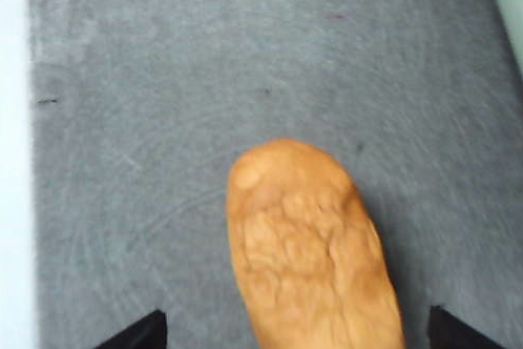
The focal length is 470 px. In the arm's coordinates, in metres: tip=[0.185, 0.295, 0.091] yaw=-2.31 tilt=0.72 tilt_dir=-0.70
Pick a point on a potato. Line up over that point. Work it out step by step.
Potato: pixel (315, 269)
Going straight down, the gripper lands at: (302, 333)
Offset right in the image ≈ 0.005 m
Offset up in the image ≈ 0.020 m
Image right, in the arm's axes = (cos(yaw), sin(yaw)) = (cos(-2.31), sin(-2.31)) = (-0.674, -0.739)
Image up, in the arm's axes = (-sin(yaw), cos(yaw)) = (0.739, -0.674)
Move = offset right * image right + offset up * image up = 0.005 * (-0.674, -0.739) + 0.020 * (0.739, -0.674) = (0.011, -0.017) m
Goal = tip + move = (0.185, 0.295) + (0.011, -0.017) = (0.196, 0.278) m
Length of the move = sqrt(0.011^2 + (-0.017)^2) = 0.02025 m
Lined up before moving (within 0.02 m)? 0.02025 >= 0.02, so no
